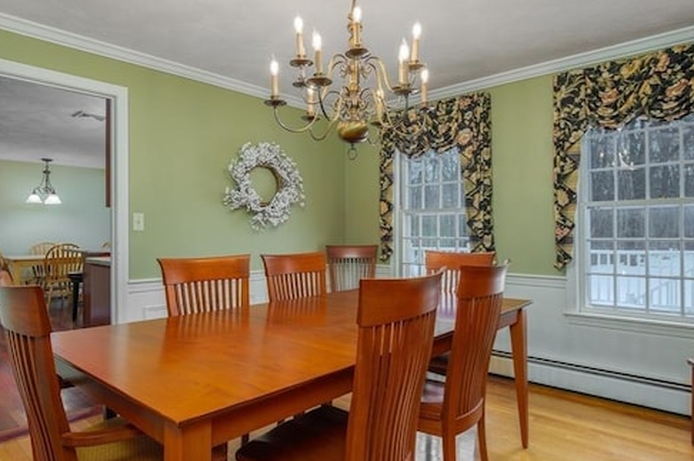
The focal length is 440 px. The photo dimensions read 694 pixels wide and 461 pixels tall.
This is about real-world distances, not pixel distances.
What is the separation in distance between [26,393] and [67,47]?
243 cm

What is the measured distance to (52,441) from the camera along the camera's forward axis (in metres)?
1.15

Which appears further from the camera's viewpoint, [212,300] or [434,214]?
[434,214]

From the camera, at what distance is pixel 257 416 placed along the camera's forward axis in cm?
113

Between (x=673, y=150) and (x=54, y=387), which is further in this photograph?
(x=673, y=150)

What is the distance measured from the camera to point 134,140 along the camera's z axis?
10.3 feet

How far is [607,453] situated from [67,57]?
153 inches

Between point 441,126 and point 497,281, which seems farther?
point 441,126

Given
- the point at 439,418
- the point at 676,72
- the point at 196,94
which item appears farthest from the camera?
the point at 196,94

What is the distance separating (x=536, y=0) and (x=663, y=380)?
2463 millimetres

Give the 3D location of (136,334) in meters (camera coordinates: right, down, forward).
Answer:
(-0.80, 0.40, 1.70)

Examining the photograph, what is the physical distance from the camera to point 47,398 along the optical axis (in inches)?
44.3

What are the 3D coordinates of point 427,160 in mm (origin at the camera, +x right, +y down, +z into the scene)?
(758, -655, 4166)

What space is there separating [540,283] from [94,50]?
3.54 metres

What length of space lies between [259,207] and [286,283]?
4.40 feet

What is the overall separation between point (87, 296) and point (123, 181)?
187 centimetres

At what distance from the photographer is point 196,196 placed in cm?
348

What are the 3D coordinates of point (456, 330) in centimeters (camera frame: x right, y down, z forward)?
(39, 36, 160)

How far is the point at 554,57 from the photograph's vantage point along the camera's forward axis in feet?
10.5

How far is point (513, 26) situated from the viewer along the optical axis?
270 cm

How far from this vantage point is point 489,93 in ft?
11.9

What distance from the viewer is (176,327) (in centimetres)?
182

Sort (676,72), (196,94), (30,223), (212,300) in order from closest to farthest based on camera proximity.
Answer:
(212,300) → (676,72) → (196,94) → (30,223)
